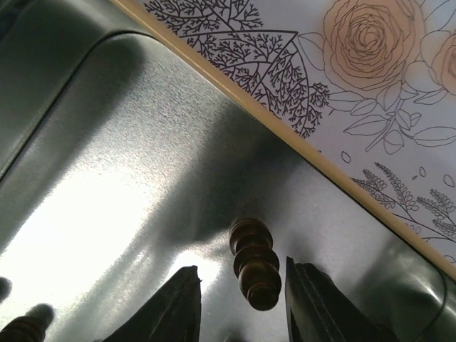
Is the tray @ (83, 178) less than 30 millimeters from the gripper's fingertips?

No

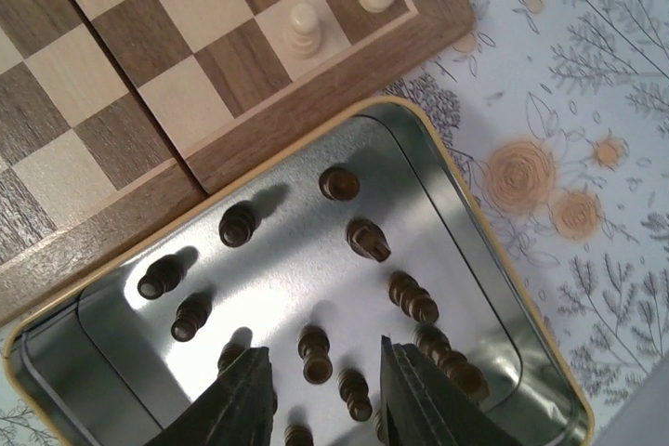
Is the square brown-checked wooden chessboard @ (43, 139) less than 72 millimeters from the gripper's fingertips?

No

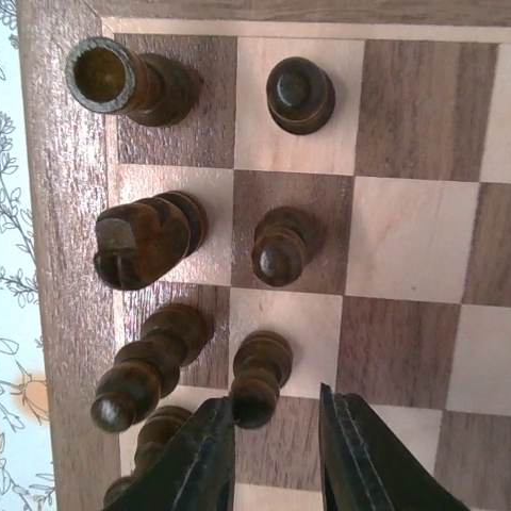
Is the rook @ (116, 80) less than 140 millimeters from the gripper's fingertips?

Yes

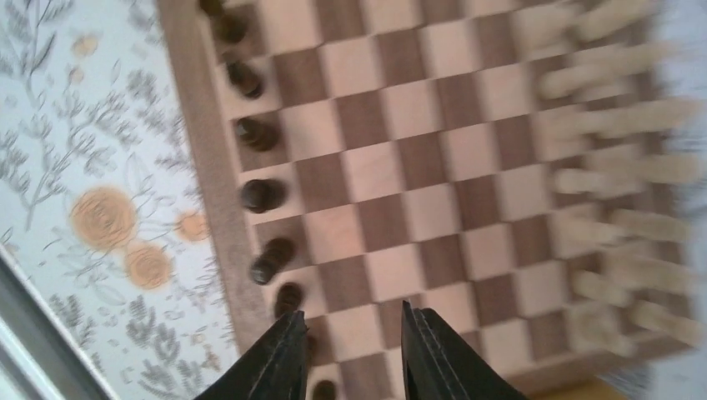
Is the board @ (392, 167) less than 300 millimeters from the gripper's fingertips?

Yes

